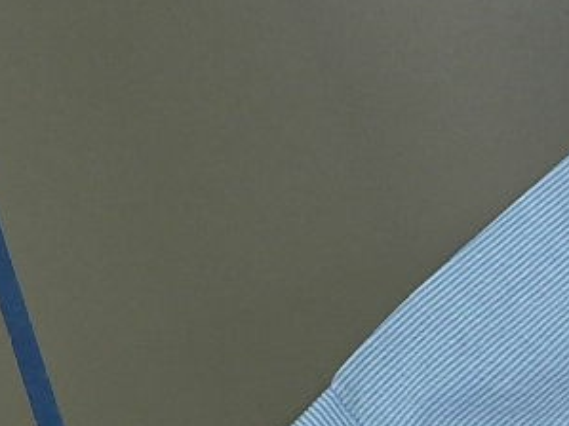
Input: Estimate how far from the lens the spot at (440, 16) is.
Output: ~16.5 inches
Input: what's the real distance the spot at (242, 8) to the spot at (440, 16)
Output: ~3.6 inches
Input: The spot at (168, 274): more than 10 inches from the lens or not? True or false?
Output: True
Input: Give me the depth of the spot at (516, 96).
Output: ~16.1 inches
Input: Looking at this photo, what's the depth of the spot at (124, 103)?
Output: ~15.5 inches
Input: Estimate the camera's range to the spot at (153, 130).
Output: ~15.4 inches
